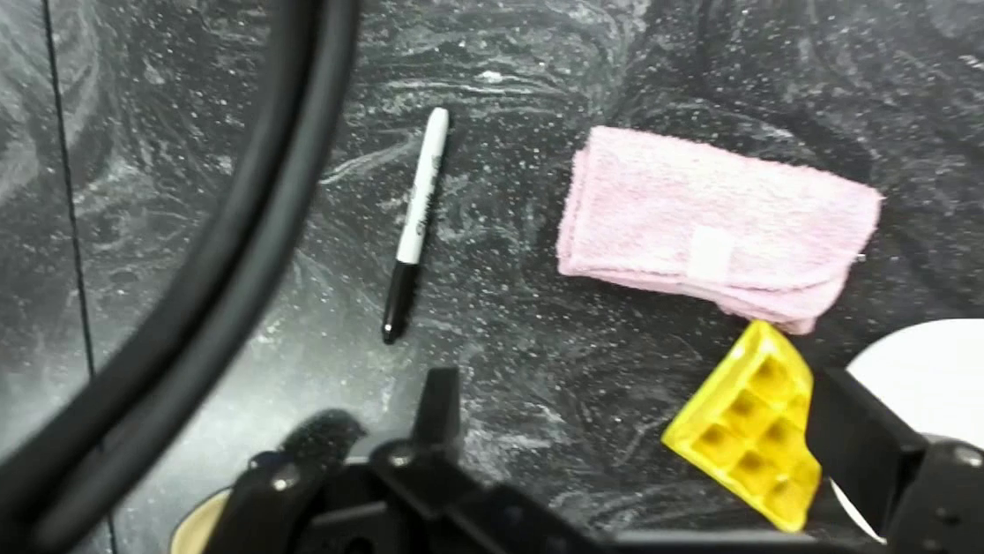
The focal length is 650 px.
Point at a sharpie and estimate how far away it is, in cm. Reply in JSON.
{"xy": [417, 212], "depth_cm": 36.1}
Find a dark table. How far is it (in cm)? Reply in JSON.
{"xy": [505, 335], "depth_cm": 37.7}
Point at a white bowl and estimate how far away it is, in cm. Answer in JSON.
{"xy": [972, 398], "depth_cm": 33.3}
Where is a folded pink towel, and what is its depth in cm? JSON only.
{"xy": [717, 212], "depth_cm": 32.1}
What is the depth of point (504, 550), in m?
0.084
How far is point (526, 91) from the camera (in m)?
0.349
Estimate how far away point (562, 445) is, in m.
0.384
